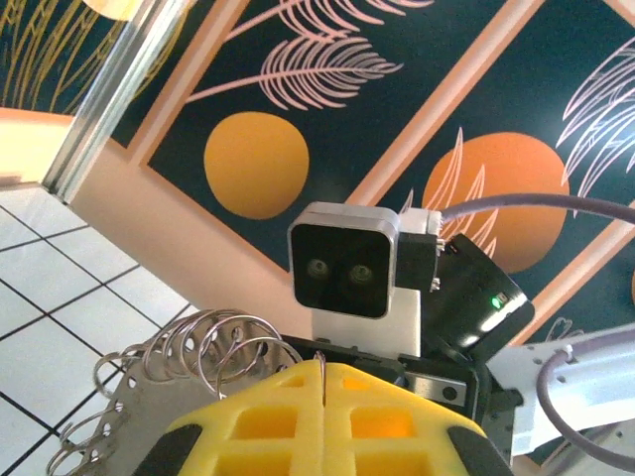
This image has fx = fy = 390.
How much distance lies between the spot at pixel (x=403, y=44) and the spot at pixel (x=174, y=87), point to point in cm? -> 36.9
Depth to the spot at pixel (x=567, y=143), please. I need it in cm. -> 59.4
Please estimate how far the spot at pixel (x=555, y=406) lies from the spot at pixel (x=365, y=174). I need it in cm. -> 44.1
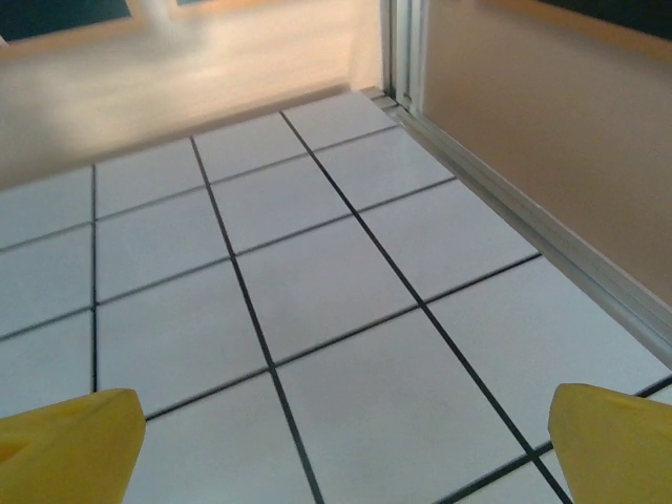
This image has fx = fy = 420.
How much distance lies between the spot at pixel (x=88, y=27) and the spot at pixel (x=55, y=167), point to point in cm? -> 14.7
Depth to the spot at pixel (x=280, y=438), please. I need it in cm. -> 21.2
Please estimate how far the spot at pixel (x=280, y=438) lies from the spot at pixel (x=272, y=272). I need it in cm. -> 11.6
